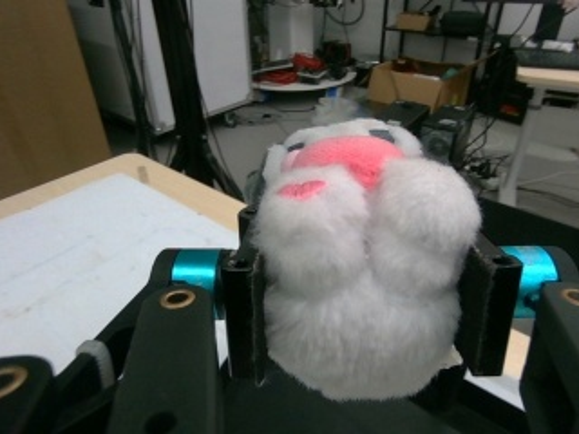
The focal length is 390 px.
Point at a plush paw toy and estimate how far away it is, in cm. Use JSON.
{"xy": [368, 221], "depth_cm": 8.4}
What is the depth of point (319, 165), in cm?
9.3
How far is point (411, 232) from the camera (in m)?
0.08
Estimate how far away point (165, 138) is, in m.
2.12
